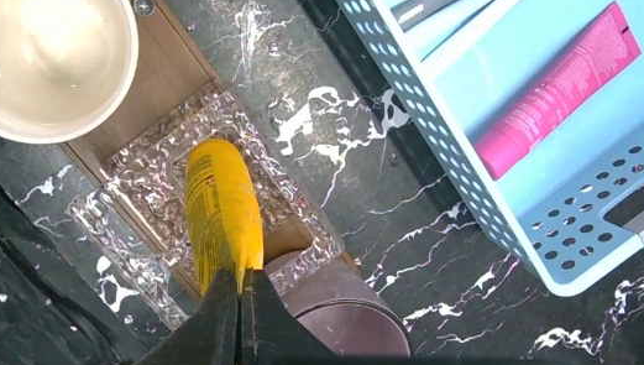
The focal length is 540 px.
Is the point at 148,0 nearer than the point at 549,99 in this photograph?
Yes

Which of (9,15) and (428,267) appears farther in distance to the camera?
(428,267)

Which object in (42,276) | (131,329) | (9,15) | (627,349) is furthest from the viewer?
(627,349)

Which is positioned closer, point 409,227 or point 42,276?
point 42,276

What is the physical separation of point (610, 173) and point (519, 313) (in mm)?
130

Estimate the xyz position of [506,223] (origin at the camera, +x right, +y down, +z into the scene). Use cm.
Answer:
(10.9, 2.5, 34.0)

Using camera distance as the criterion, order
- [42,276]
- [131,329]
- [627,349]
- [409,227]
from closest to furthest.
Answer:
1. [42,276]
2. [131,329]
3. [409,227]
4. [627,349]

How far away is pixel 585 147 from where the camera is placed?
432mm

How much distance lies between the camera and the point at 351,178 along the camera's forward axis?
0.388 metres

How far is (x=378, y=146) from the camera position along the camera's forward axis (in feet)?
1.275

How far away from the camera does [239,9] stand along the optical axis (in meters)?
0.339

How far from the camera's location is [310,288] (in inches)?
11.13

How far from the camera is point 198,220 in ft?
0.565

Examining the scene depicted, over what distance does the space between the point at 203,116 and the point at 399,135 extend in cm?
18.5

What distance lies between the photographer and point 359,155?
0.385 m

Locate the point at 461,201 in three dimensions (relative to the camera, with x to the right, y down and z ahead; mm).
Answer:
(102, 14, 418)

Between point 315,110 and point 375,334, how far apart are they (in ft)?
0.495

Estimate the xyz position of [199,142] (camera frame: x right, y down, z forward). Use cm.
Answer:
(-5.7, -1.8, 24.4)

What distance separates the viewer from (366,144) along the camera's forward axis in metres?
0.385

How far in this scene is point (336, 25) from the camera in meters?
0.360

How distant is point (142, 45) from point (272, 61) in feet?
0.286

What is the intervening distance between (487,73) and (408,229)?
4.83 inches

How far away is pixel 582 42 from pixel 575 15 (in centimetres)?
2.1
